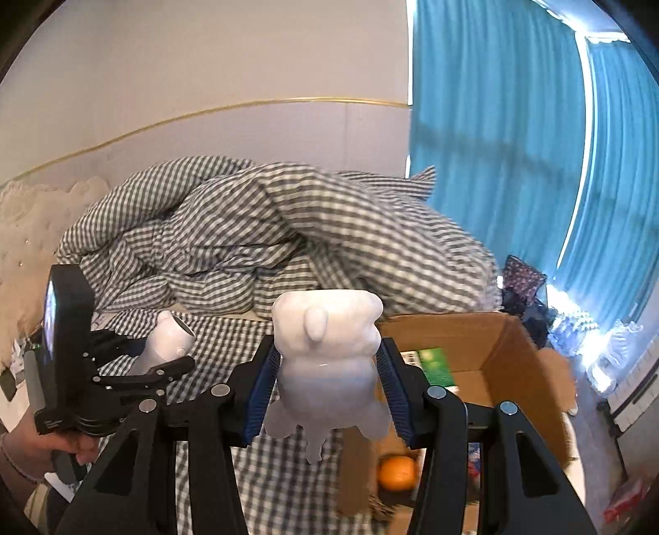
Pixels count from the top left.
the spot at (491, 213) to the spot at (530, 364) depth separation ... 46.4 inches
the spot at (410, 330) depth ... 14.6 inches
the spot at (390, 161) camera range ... 49.1 inches
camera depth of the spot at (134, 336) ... 19.9 inches
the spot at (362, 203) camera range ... 15.5 inches
